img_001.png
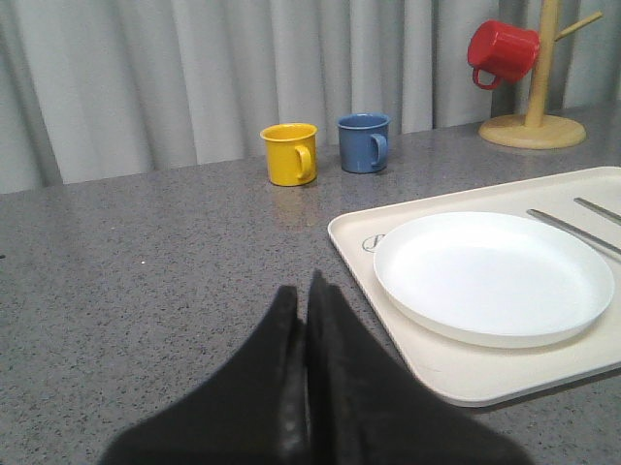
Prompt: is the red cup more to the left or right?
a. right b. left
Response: a

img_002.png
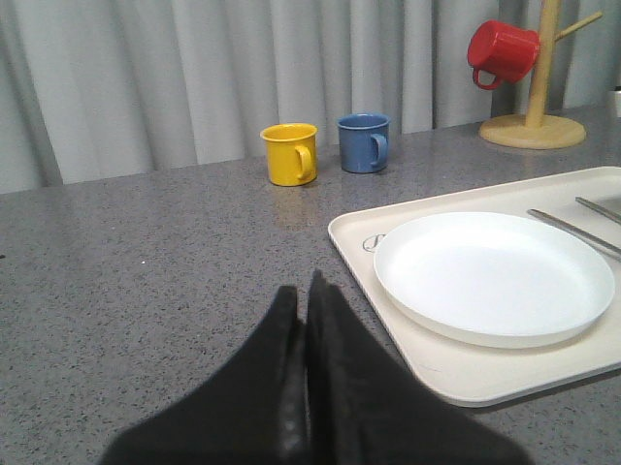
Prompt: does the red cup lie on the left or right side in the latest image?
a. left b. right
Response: b

